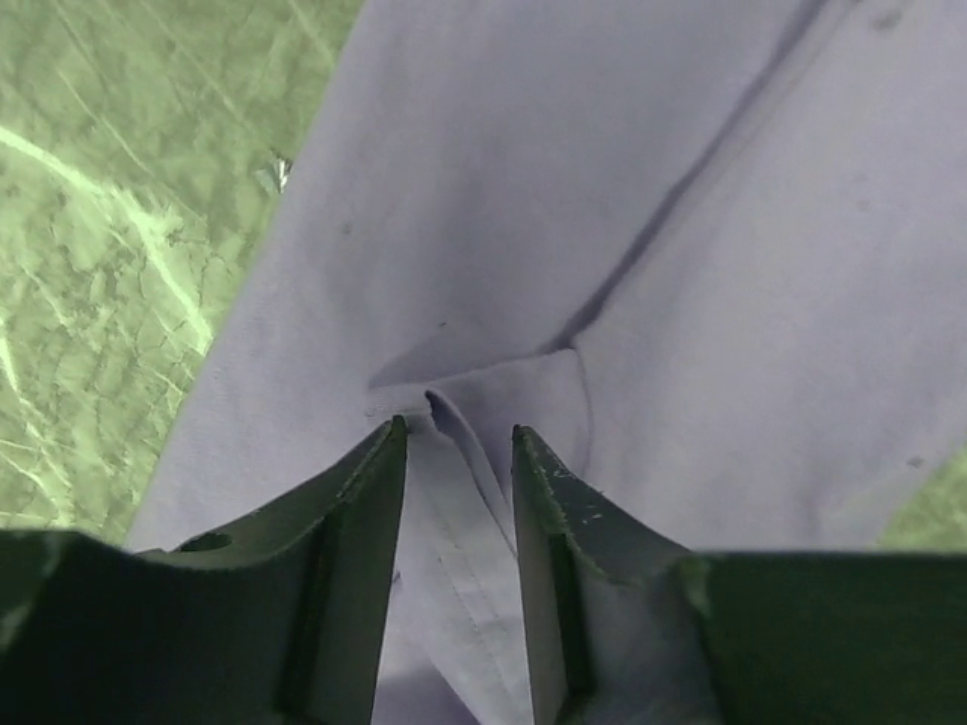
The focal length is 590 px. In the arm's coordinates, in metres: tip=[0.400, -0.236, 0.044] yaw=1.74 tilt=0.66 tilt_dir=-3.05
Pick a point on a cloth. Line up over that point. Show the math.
Cloth: at (656, 233)
Spot straight below the gripper: (457, 415)
Error right in the image ≈ 0.057 m
Error up in the image ≈ 0.051 m
Image right, in the arm's axes = (cos(yaw), sin(yaw)) = (cos(1.74), sin(1.74)) = (-0.168, 0.986)
Image up, in the arm's axes = (-sin(yaw), cos(yaw)) = (-0.986, -0.168)
Move = error right × image right + error up × image up = 0.057 × (-0.168, 0.986) + 0.051 × (-0.986, -0.168) = (-0.060, 0.048) m
New position = tip + move = (0.400, -0.236) + (-0.060, 0.048) = (0.340, -0.188) m
Length of the move = √((-0.060)² + 0.048²) = 0.077 m
Already lined up (within 0.02 m)? 0.077 ≥ 0.02, so no
